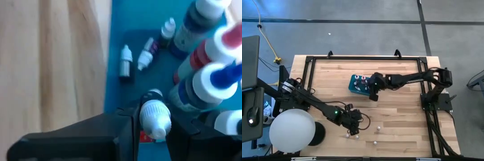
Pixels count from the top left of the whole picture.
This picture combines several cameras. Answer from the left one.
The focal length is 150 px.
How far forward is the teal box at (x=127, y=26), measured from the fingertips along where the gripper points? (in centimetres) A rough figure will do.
14 centimetres

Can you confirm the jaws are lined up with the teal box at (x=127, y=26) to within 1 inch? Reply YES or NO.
NO

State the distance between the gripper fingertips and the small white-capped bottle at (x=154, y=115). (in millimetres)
32 millimetres

